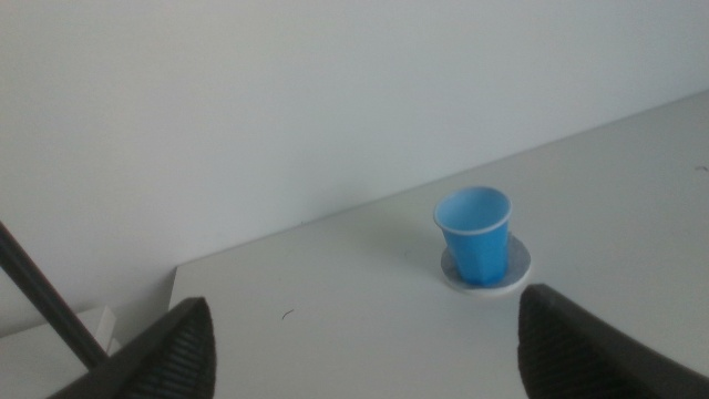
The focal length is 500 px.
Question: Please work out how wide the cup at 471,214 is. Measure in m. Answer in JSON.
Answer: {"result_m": 0.057}

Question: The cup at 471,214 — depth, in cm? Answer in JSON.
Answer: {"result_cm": 51.6}

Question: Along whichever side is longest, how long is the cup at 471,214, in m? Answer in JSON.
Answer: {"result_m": 0.096}

